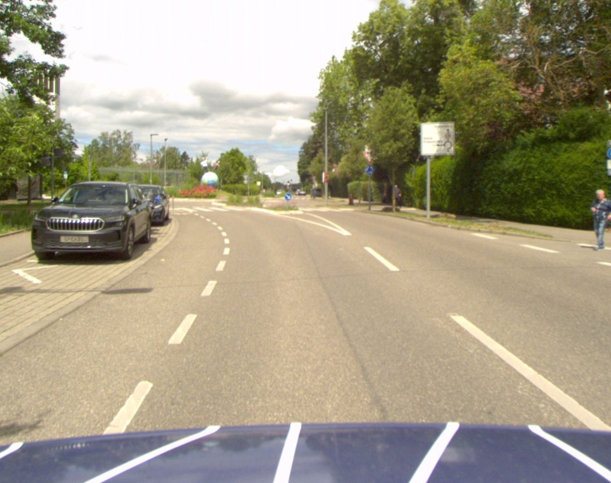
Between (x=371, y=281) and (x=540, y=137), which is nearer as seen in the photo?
(x=371, y=281)

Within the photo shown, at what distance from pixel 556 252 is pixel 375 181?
1272 inches

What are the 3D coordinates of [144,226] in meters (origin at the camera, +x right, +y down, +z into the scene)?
(-4.09, -0.40, 11.77)

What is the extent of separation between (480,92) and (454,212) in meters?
8.57

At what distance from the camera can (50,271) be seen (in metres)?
9.04

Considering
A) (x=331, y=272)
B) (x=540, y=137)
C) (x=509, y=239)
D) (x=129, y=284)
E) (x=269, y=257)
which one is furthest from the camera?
(x=540, y=137)

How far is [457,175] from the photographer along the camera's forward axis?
87.2 ft

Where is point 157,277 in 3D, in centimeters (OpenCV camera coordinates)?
(-277, 66, 872)

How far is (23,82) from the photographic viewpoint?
51.2 feet

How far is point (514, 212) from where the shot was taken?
68.7 ft

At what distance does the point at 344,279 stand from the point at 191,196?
41369mm

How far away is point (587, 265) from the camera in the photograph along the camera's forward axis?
10.4 metres

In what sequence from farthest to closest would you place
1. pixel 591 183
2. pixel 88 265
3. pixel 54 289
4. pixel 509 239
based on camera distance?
pixel 591 183 → pixel 509 239 → pixel 88 265 → pixel 54 289

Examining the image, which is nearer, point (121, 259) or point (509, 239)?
point (121, 259)

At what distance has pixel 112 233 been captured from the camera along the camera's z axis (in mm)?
9016

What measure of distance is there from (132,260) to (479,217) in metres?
19.0

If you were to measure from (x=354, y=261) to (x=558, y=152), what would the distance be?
1230 centimetres

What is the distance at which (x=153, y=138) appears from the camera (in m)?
33.0

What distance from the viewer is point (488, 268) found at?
31.1ft

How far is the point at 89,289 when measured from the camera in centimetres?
774

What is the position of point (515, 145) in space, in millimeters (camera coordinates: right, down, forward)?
(10011, -4627, 22044)

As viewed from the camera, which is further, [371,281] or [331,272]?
[331,272]

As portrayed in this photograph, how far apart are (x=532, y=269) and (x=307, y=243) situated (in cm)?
574
